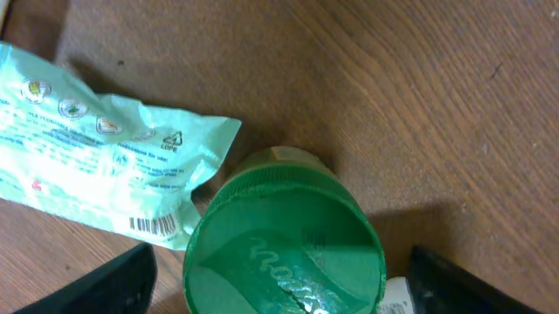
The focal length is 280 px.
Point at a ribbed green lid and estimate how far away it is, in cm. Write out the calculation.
Pixel: (286, 256)
Opposite edges: (190, 238), (377, 238)
Span in the image = 377 − 190 = 187 px
Physical span ≈ 5.8 cm
Distance = focal length × physical span ÷ span in the image = 280 × 5.8 ÷ 187 = 8.7 cm
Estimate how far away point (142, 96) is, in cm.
16.6
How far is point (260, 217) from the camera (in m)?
0.088
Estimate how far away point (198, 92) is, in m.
0.166
